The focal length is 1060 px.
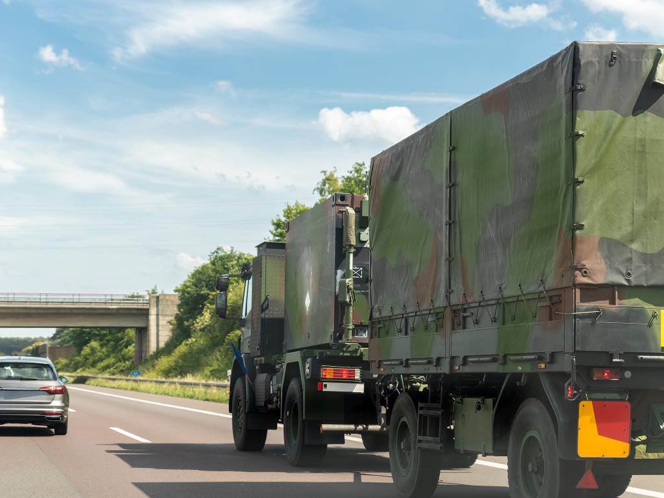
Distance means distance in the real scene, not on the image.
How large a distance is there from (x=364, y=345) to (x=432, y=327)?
3695 mm

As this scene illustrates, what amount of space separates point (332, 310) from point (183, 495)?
3.50m

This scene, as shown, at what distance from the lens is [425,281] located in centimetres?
1054

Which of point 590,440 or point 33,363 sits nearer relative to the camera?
point 590,440

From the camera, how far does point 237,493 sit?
11.5 metres

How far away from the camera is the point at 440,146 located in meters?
10.5

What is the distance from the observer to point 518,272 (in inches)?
336

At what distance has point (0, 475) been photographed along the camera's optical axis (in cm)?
1335

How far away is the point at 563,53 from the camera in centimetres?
800

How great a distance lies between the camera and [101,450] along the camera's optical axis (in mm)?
17206

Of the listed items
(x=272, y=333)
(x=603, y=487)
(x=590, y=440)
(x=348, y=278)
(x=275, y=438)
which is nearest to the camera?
(x=590, y=440)

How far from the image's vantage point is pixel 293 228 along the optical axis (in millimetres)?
16533

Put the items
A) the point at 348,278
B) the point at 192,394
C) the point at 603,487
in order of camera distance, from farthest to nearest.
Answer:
the point at 192,394 → the point at 348,278 → the point at 603,487

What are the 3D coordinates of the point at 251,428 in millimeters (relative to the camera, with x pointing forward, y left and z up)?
(16830, 1271, -2850)

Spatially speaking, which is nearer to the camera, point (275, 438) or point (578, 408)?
point (578, 408)

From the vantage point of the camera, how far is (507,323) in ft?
28.1

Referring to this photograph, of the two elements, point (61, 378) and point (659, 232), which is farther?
point (61, 378)

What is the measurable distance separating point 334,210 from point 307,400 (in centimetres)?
255

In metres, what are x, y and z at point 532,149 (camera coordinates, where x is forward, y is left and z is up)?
(8.46, -1.61, 0.80)

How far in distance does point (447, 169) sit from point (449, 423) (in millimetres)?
2442

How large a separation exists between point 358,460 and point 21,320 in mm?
63362

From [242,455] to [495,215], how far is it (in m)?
8.60

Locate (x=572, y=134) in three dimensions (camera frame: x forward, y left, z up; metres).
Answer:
(7.77, -1.77, 0.84)
